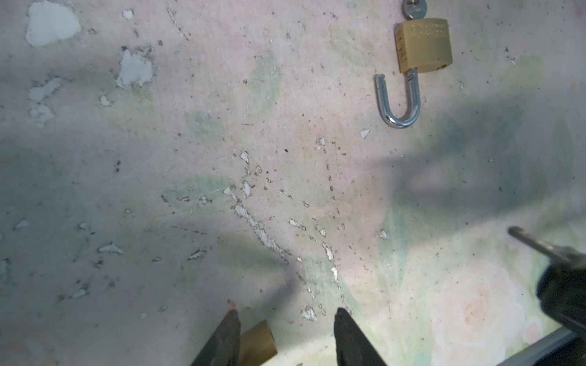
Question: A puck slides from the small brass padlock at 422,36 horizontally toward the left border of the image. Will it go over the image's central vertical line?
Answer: yes

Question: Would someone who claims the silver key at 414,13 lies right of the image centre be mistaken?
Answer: no

